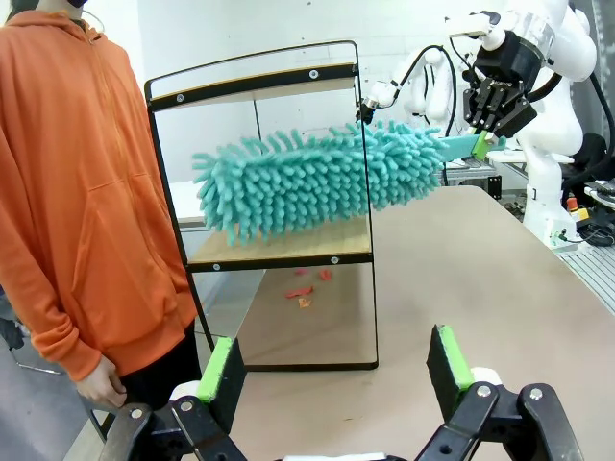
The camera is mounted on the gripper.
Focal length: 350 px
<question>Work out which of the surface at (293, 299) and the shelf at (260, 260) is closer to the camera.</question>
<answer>The shelf at (260, 260) is closest.</answer>
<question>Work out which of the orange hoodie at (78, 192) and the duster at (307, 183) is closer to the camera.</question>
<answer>The duster is closest.</answer>
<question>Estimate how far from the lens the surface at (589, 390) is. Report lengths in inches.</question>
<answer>It's about 11.1 in away.</answer>
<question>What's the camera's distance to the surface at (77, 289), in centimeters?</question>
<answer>I'd say 43.8 cm.</answer>
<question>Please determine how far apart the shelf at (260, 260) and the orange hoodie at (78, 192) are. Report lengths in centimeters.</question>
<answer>roughly 31.1 cm</answer>
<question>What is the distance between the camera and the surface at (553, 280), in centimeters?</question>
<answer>It's about 50.3 cm away.</answer>
